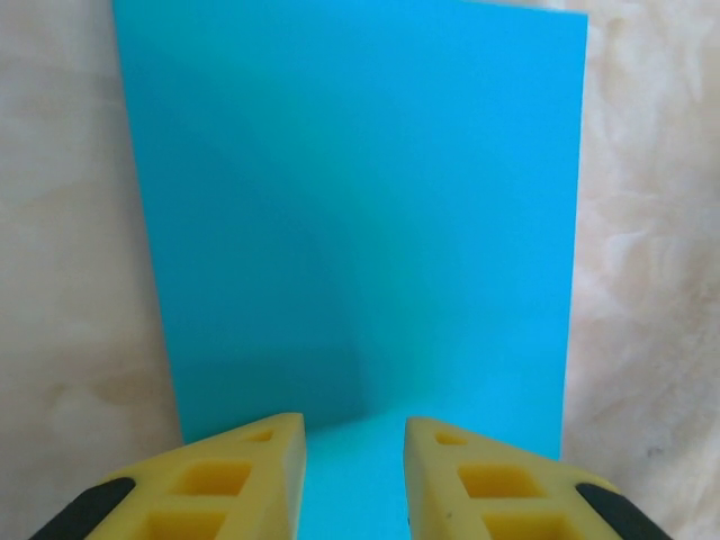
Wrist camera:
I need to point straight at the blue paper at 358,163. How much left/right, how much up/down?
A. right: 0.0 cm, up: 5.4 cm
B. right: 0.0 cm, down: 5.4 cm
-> A
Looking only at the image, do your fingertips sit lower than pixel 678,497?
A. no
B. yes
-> A
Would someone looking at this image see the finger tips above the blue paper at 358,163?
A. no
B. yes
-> A
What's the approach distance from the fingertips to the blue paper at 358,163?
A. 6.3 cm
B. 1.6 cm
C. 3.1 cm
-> B
